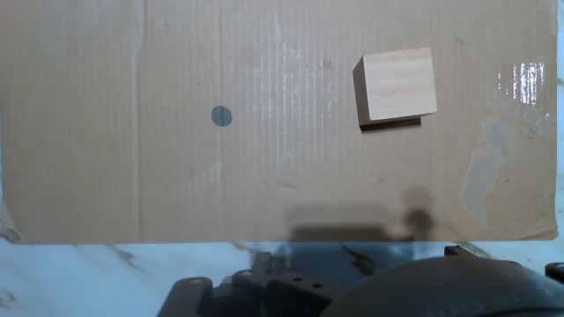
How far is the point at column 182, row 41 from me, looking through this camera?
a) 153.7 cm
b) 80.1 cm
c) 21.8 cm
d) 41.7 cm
d
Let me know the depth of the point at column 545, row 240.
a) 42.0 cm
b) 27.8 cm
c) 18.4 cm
a
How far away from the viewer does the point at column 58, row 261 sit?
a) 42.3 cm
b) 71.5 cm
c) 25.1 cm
a
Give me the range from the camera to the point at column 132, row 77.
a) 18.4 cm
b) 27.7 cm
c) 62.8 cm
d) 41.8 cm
d
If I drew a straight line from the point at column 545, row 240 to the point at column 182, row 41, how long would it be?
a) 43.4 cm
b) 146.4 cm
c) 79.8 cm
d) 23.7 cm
a
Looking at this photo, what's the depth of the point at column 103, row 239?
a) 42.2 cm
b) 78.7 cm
a
